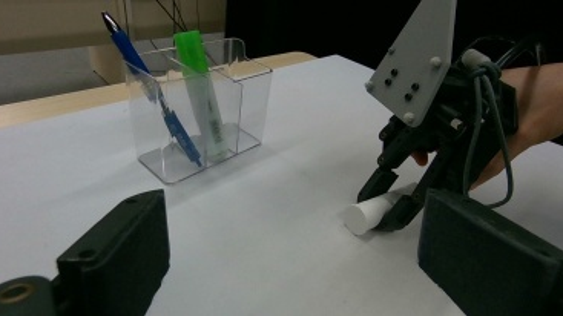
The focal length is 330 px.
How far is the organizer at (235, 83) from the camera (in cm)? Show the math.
Real size ≈ 13.2 cm
Edge pixels: (130, 122), (267, 99)
Apparent size = √((267 - 130)² + (122 - 99)²) = 139 px
Depth = focal length × real size / apparent size = 330 × 13.2 / 139 = 31.3 cm
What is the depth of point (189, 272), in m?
0.24
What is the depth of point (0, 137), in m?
0.33
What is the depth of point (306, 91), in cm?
51.5
